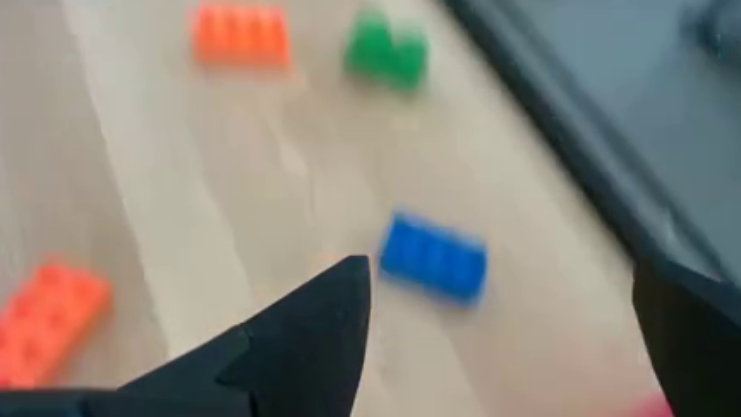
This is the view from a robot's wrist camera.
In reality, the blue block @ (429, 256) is 1.4 inches wide.
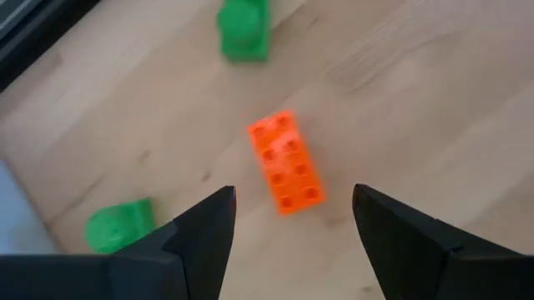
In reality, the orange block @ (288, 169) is 1.2 inches wide.
